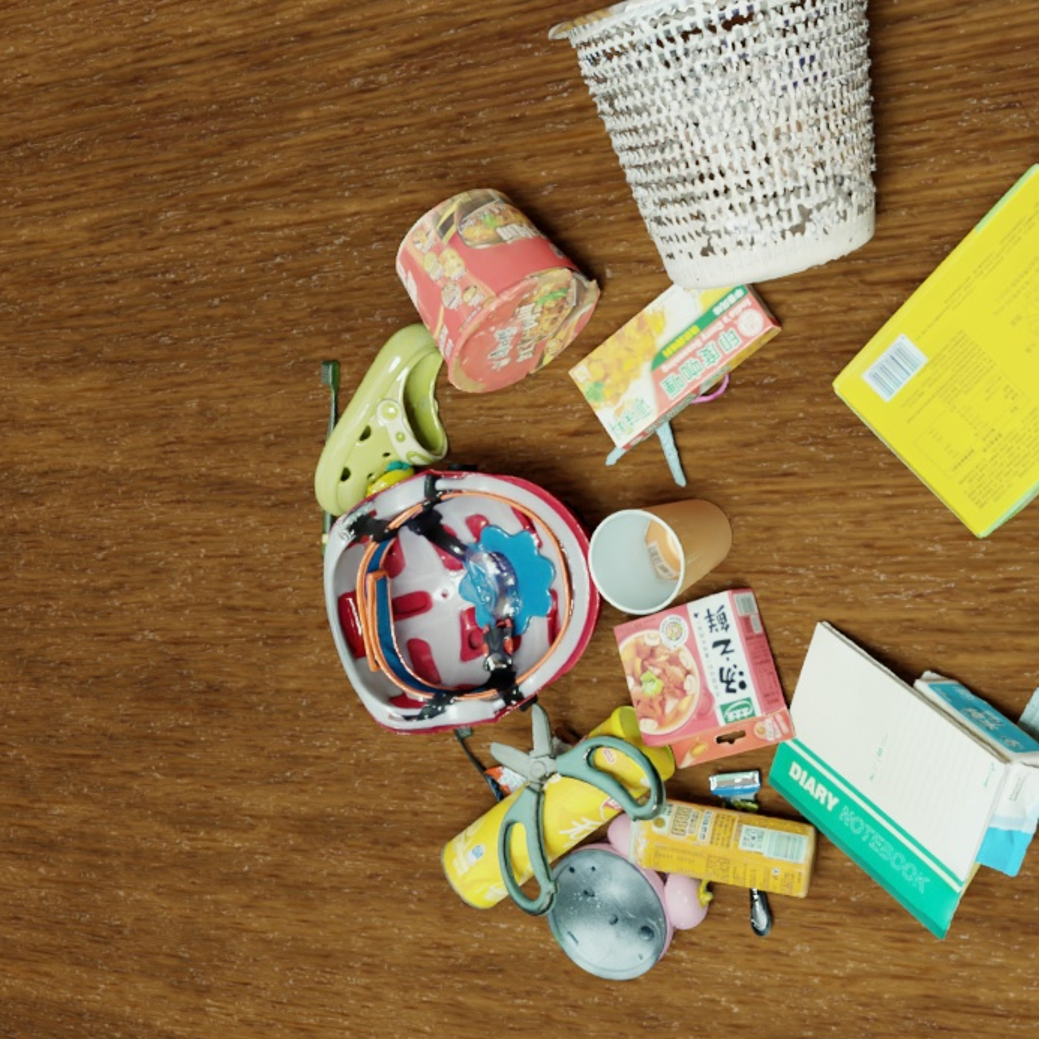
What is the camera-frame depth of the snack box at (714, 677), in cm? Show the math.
Edges: (680, 604), (724, 756)
Actual size across the line of sight ≈ 12.7 cm
Apparent size = √((724 − 680)² + (756 − 604)²) = 158 px
Focal length ≈ 1380 px
Depth = focal length × actual size ÷ apparent size = 1380 × 12.7 ÷ 158 = 110.9 cm
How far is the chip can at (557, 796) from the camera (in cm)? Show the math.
Edges: (446, 878), (636, 719)
Actual size across the line of sight ≈ 21.0 cm
Apparent size = √((636 − 446)² + (878 − 719)²) = 248 px
Depth = focal length × actual size ÷ apparent size = 1380 × 21.0 ÷ 248 = 116.9 cm
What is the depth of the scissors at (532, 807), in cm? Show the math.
Edges: (504, 886), (650, 759)
Actual size across the line of sight ≈ 15.6 cm
Apparent size = √((650 − 504)² + (886 − 759)²) = 194 px
Depth = focal length × actual size ÷ apparent size = 1380 × 15.6 ÷ 194 = 111.0 cm
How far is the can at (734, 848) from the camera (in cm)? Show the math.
Edges: (629, 824), (814, 858)
Actual size across the line of sight ≈ 15.0 cm
Apparent size = √((814 − 629)² + (858 − 824)²) = 188 px
Depth = focal length × actual size ÷ apparent size = 1380 × 15.0 ÷ 188 = 110.1 cm
